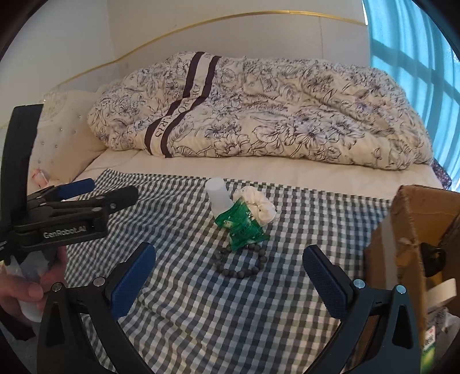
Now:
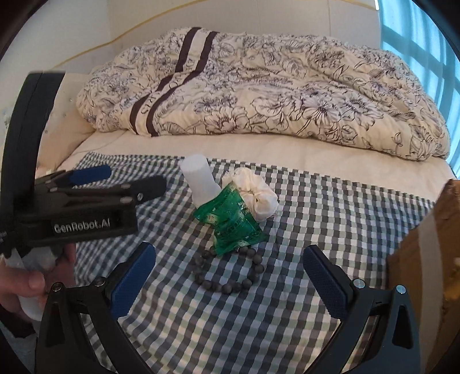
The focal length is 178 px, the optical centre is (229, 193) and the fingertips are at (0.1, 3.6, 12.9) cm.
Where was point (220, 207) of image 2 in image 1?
[234, 215]
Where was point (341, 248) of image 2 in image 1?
[324, 242]
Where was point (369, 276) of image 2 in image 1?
[348, 263]
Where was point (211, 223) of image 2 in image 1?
[227, 227]
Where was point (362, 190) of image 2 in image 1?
[343, 199]
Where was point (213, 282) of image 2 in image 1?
[230, 270]
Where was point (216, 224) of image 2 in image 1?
[231, 228]
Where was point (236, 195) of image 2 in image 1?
[244, 206]
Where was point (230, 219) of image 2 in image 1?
[241, 224]
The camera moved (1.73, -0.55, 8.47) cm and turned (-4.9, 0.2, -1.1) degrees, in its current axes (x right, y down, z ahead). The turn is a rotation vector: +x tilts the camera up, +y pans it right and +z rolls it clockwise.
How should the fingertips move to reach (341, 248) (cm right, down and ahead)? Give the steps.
Same point in image 1: (324, 242)
Lens distortion: too large to triangulate
Depth by eye ≈ 18.7 cm
Right of the camera ≈ 14.3 cm
Down from the camera ≈ 7.0 cm
Offset = (right, down, depth) - fingertips = (14.3, 7.0, 18.7) - (0.1, 3.6, 12.9) = (14.2, 3.4, 5.8) cm
Would closing now pinch that exact spot? no
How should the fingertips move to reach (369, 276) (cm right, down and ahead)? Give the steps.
Same point in image 1: (348, 263)
Lens distortion: too large to triangulate
Depth by eye ≈ 15.2 cm
Right of the camera ≈ 17.3 cm
Down from the camera ≈ 10.3 cm
Offset = (right, down, depth) - fingertips = (17.3, 10.3, 15.2) - (0.1, 3.6, 12.9) = (17.2, 6.7, 2.3) cm
Would closing now pinch that exact spot? no
